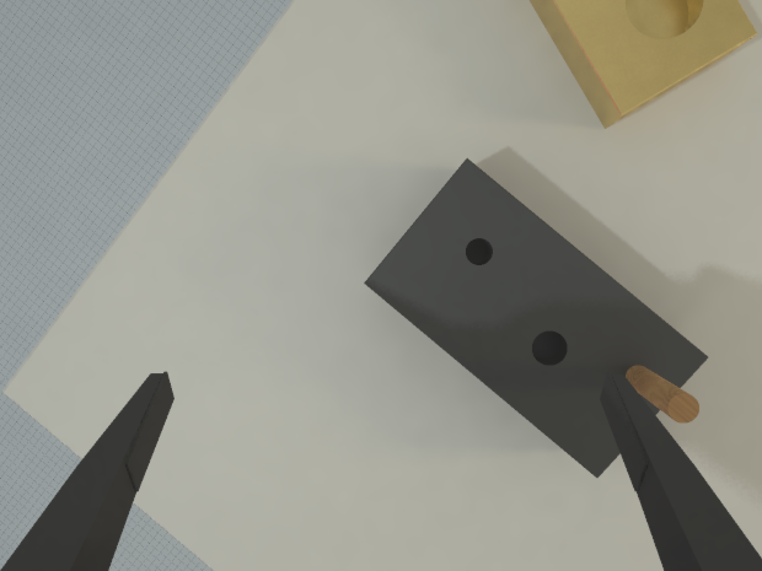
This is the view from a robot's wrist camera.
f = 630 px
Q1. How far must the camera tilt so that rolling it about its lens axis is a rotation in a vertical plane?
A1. 83°

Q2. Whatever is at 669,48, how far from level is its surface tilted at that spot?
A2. 0°

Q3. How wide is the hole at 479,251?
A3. 0.4in

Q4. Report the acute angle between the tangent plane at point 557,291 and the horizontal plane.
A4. 0°

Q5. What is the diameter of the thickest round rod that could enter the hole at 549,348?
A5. 0.5in

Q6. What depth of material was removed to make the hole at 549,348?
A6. 0.6in

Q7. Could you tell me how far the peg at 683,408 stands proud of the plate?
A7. 1.7in

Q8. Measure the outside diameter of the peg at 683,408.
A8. 0.3in

